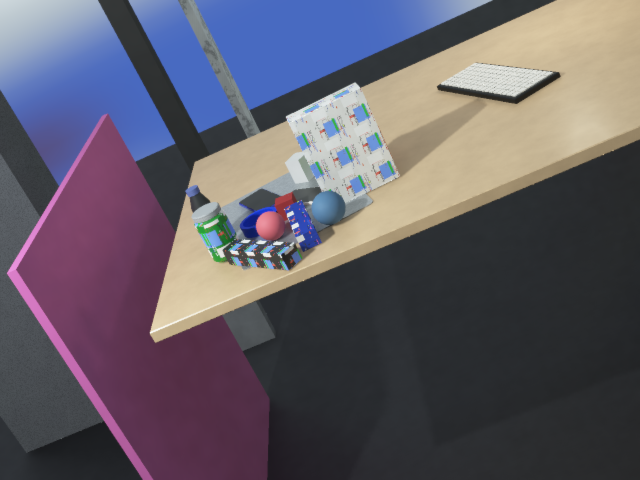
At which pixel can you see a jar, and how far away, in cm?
(214, 229), 206.2 cm

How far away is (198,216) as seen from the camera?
206.0cm

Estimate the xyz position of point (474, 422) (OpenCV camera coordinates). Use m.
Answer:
(0.430, 0.508, 2.683)

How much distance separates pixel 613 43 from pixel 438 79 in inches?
19.47

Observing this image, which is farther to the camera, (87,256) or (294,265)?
(87,256)

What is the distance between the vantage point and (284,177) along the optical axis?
7.922 feet

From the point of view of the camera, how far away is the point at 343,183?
2.076m

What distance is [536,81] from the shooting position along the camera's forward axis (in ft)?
7.194

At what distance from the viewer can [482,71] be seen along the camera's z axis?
2418 mm

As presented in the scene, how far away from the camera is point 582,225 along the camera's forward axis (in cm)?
336.5

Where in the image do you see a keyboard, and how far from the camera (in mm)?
(498, 82), 2296 mm

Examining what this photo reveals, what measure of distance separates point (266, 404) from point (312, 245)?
4.448 feet

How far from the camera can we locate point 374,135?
2049mm

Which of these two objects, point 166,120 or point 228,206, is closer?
point 228,206

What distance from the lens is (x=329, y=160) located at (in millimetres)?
2053

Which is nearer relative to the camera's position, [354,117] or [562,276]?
[354,117]

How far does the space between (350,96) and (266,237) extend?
1.139 feet

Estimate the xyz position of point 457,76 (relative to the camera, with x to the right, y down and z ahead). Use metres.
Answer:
(0.352, -0.419, 2.469)

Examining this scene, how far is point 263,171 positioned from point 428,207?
74.4cm
